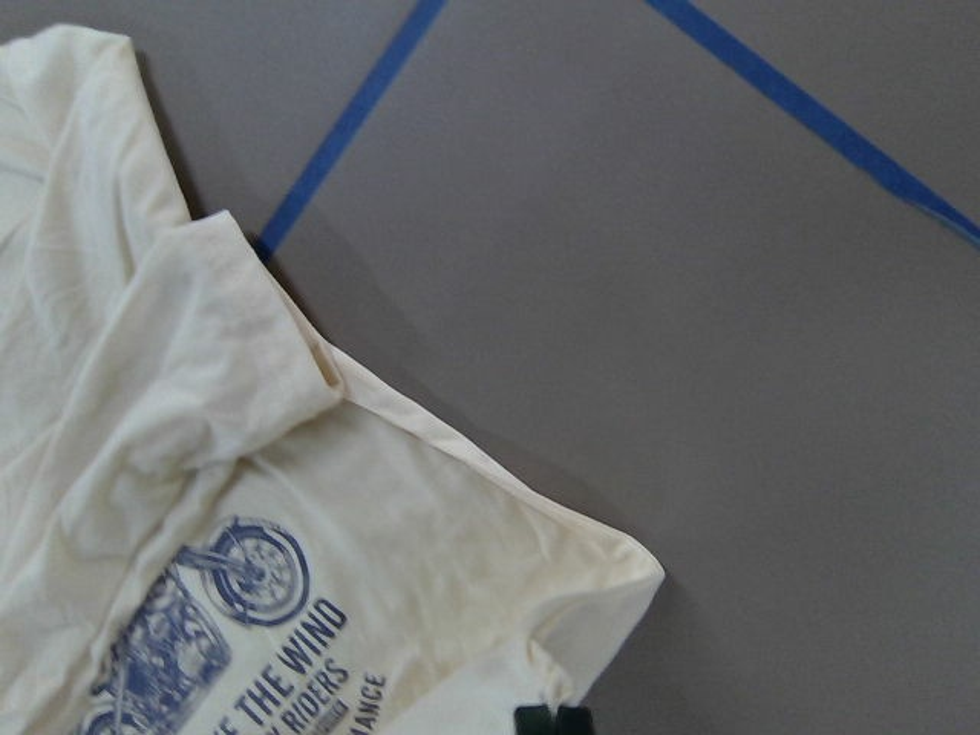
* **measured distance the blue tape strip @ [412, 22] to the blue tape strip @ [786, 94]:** 15 cm.
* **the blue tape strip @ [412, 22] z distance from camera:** 30 cm.
